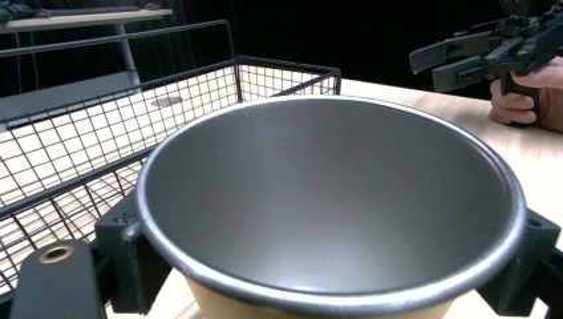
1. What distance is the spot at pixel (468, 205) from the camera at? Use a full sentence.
Measured from the camera, the spot at pixel (468, 205) is 6.2 cm away.
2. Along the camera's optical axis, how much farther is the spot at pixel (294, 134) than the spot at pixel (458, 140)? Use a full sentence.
Along the optical axis, the spot at pixel (294, 134) lies beyond the spot at pixel (458, 140) by 2.6 cm.
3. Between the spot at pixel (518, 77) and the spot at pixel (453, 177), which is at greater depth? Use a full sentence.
Between the spot at pixel (518, 77) and the spot at pixel (453, 177), the greater distance from the camera belongs to the spot at pixel (518, 77).
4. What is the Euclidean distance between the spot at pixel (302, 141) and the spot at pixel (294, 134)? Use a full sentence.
The direct distance between the spot at pixel (302, 141) and the spot at pixel (294, 134) works out to 0.4 cm.
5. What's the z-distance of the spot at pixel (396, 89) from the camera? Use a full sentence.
The spot at pixel (396, 89) has a depth from the camera of 46.4 cm.
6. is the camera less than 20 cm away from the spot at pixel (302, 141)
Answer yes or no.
yes
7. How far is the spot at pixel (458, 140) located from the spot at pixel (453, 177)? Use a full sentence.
The direct distance between the spot at pixel (458, 140) and the spot at pixel (453, 177) works out to 0.9 cm.
